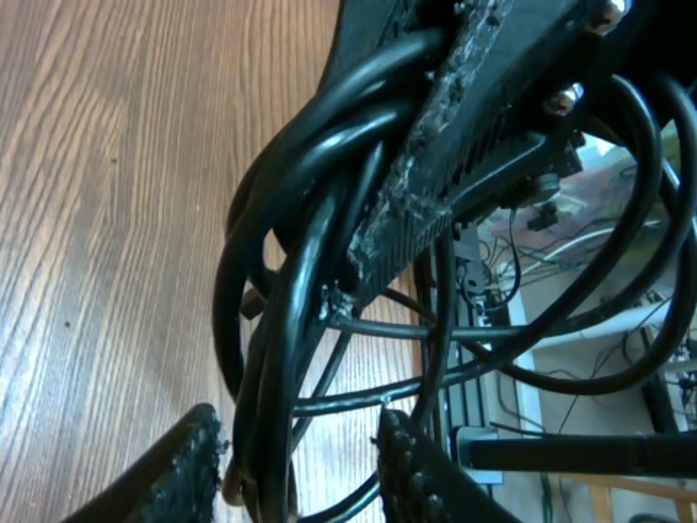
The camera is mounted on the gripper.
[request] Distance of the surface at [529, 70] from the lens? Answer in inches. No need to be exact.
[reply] About 3 in.
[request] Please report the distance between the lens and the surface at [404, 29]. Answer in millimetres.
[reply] About 76 mm.
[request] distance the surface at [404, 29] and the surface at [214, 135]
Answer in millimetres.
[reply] About 368 mm.
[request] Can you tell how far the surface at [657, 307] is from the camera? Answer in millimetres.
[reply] About 1373 mm.
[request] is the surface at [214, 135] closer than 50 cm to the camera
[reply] Yes.
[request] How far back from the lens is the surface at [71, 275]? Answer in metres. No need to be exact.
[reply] About 0.31 m.
